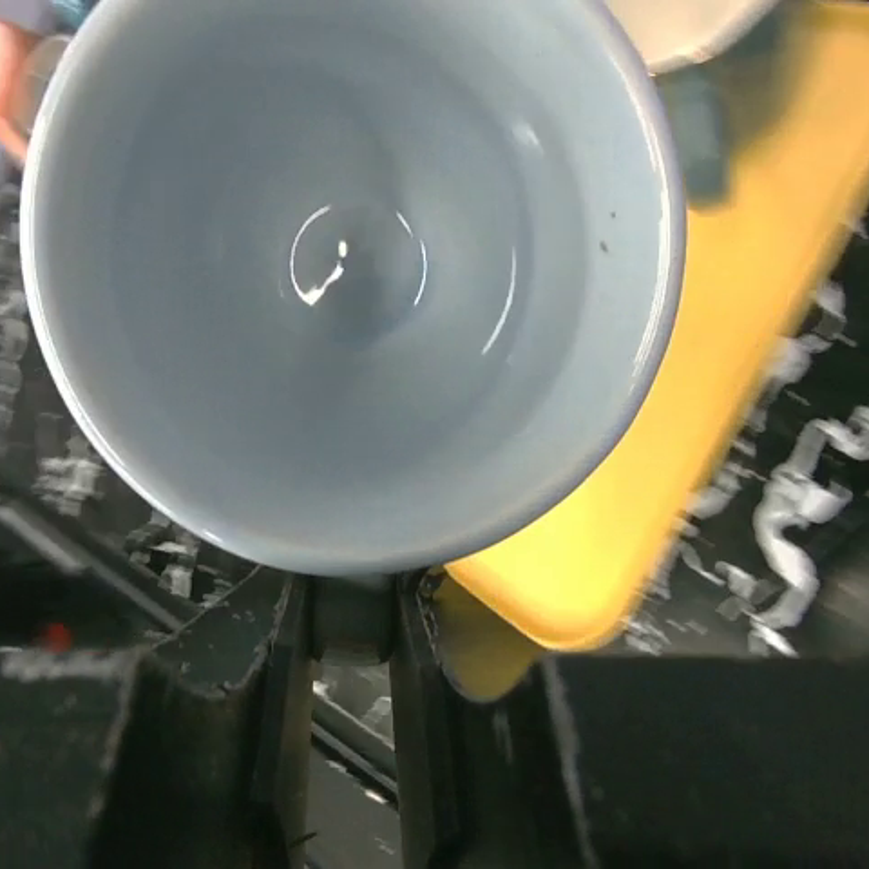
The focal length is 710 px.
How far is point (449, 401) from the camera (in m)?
0.11
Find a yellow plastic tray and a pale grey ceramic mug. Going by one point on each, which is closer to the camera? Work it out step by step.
Yellow plastic tray: at (563, 580), depth ≈ 33.9 cm
Pale grey ceramic mug: at (355, 248), depth ≈ 11.5 cm
Depths: 11.5 < 33.9
Answer: pale grey ceramic mug
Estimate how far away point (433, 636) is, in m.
0.09
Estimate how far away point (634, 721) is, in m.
0.03
